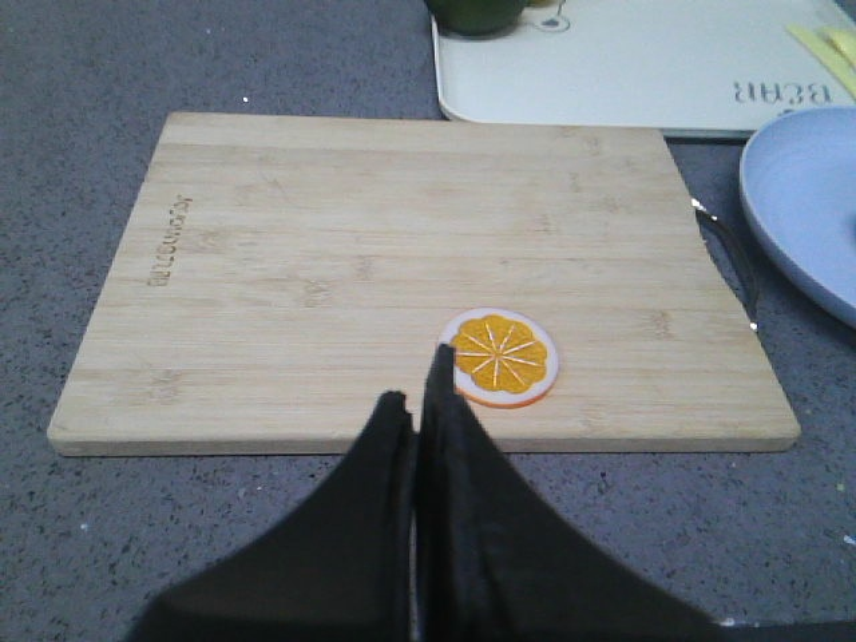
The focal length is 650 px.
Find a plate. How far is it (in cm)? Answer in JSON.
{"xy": [797, 161], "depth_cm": 45.4}
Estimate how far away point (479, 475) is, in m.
0.088
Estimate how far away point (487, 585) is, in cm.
6.5
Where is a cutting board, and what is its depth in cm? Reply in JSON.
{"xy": [298, 257], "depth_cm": 35.2}
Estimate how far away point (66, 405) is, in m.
0.282
